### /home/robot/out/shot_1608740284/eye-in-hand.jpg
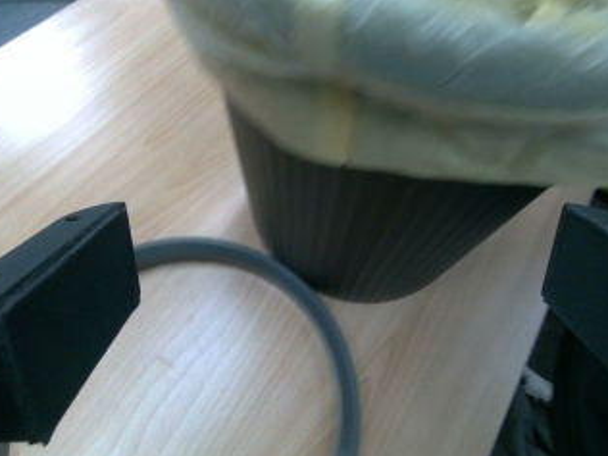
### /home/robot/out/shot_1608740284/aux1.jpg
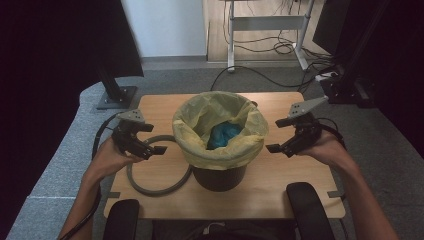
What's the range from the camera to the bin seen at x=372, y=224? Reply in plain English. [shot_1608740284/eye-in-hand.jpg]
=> The bin seen at x=372, y=224 is at a depth of 8.0 in.
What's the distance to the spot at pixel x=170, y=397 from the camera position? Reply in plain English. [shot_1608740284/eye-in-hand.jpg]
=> The estimated depth of the spot at pixel x=170, y=397 from the camera is 12.0 in.
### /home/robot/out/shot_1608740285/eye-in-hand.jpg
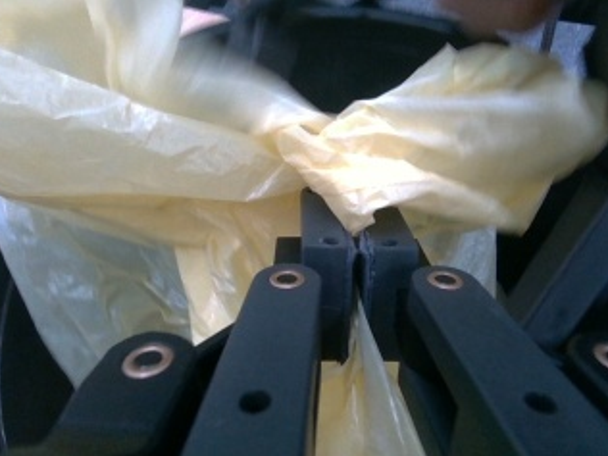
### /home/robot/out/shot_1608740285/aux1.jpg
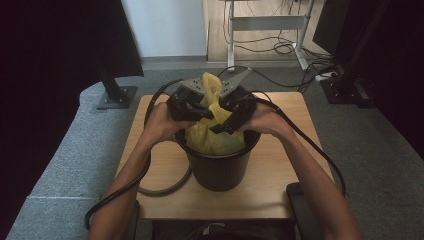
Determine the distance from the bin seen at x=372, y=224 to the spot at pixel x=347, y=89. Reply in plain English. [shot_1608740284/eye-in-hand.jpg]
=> Taking depth into account, the bin seen at x=372, y=224 and the spot at pixel x=347, y=89 are 3.5 in apart.
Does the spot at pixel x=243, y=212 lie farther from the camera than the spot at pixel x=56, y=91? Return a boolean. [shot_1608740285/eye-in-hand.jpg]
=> true
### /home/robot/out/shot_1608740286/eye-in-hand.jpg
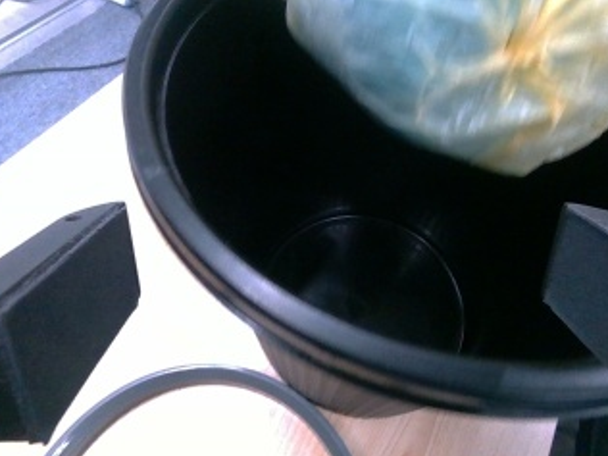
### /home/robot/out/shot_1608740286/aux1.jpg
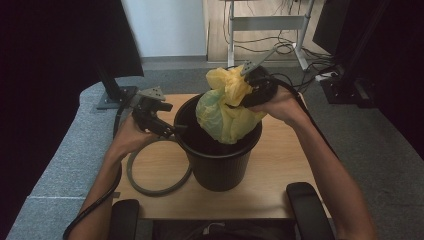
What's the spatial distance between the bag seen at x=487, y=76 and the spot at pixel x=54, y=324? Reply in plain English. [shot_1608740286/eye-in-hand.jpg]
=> The estimated distance from the spot at pixel x=54, y=324 to the bag seen at x=487, y=76 is 5.7 in.
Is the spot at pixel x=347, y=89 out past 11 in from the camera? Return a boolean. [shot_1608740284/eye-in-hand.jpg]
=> false
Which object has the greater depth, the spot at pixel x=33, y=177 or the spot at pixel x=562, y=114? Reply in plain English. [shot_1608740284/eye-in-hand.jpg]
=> Between the spot at pixel x=33, y=177 and the spot at pixel x=562, y=114, the more distant from the lens is the spot at pixel x=33, y=177.
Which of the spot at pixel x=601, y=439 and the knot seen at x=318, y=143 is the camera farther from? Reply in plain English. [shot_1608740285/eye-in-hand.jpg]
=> Comparing how far the spot at pixel x=601, y=439 and the knot seen at x=318, y=143 are from the camera, the farther is the knot seen at x=318, y=143.
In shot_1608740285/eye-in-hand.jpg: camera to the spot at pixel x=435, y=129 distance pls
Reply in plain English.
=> From the lens, the spot at pixel x=435, y=129 is about 4.2 in away.
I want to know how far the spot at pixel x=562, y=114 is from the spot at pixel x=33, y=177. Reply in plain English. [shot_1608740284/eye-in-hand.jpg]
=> The direct distance between the spot at pixel x=562, y=114 and the spot at pixel x=33, y=177 works out to 16.4 in.
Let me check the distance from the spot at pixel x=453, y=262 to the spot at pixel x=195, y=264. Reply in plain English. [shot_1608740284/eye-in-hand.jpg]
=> The straight-line distance between the spot at pixel x=453, y=262 and the spot at pixel x=195, y=264 is 8.1 in.
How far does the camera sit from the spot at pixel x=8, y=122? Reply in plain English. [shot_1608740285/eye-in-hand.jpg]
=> The spot at pixel x=8, y=122 lies at roughly 4.0 in from the camera.
